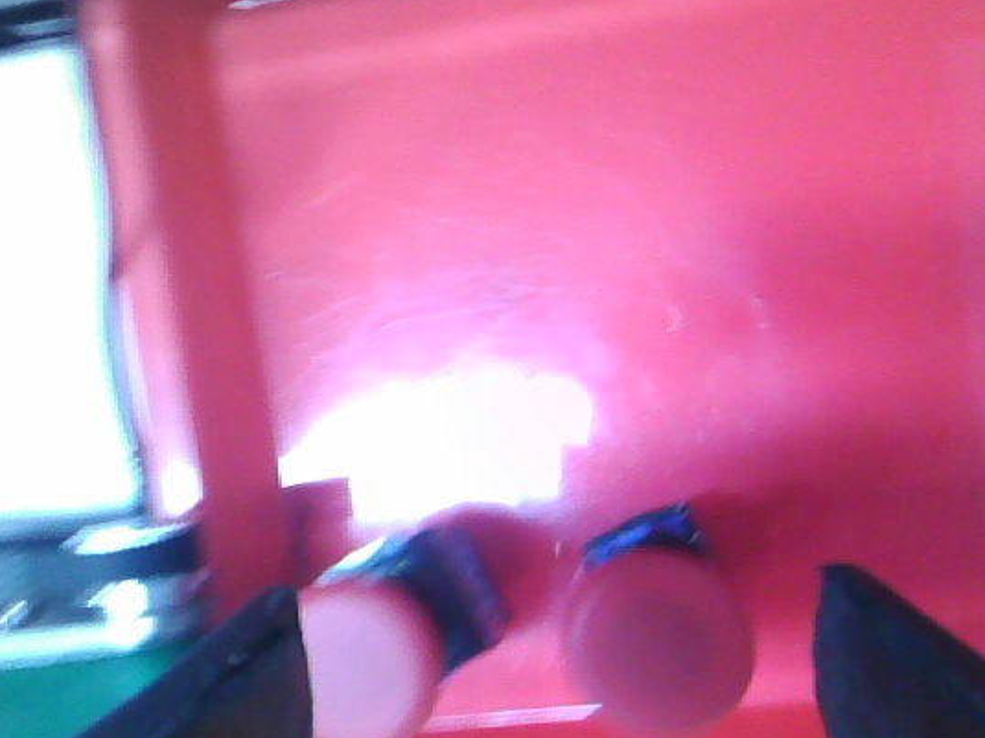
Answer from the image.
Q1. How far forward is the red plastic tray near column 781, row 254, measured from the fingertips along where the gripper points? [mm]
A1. 147 millimetres

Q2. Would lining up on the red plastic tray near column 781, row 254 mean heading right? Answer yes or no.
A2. yes

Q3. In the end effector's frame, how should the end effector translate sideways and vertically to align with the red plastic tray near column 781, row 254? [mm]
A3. 58 millimetres to the right, then 21 millimetres up

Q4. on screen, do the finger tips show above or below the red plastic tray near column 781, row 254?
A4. below

